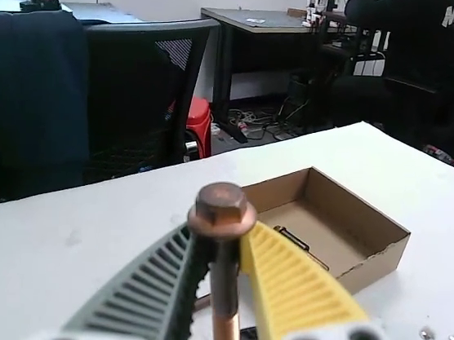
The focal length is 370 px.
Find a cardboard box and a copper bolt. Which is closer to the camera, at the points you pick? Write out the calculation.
Cardboard box: at (353, 239), depth ≈ 43.8 cm
Copper bolt: at (222, 215), depth ≈ 11.0 cm
Comparison: 11.0 < 43.8
Closer to the camera: copper bolt
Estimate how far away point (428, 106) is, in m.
1.551
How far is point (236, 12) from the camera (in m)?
2.315
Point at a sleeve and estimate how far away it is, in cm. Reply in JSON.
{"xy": [394, 11], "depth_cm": 148.6}
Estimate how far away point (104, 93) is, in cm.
60.8
